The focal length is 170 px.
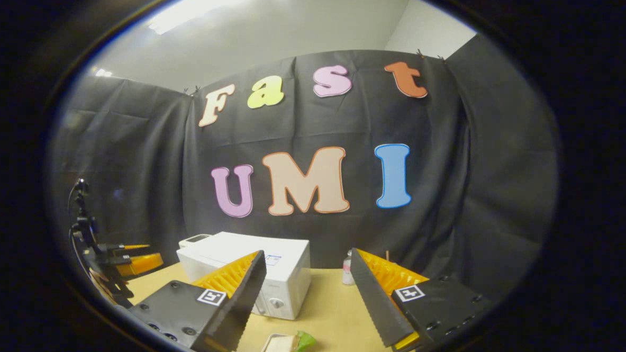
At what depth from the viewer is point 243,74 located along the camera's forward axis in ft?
2.790

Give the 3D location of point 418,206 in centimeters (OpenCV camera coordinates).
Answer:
(45.9, 14.2, 61.8)

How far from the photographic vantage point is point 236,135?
80.5cm

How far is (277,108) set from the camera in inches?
30.29

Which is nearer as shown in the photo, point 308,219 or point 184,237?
point 308,219

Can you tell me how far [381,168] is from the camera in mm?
656

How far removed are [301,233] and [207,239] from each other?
0.416 metres

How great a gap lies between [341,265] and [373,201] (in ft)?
1.241

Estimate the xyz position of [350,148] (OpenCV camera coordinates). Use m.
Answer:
(0.154, -0.130, 0.682)

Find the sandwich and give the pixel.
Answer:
(284, 349)

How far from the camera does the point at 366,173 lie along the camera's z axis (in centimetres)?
66.6

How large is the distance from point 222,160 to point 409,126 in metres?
0.941

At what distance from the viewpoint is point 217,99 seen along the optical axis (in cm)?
87.1

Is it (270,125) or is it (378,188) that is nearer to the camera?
(378,188)

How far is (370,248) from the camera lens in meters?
0.666

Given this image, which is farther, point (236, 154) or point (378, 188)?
point (236, 154)

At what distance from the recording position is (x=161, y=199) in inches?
28.97

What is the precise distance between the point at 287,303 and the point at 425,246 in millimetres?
685
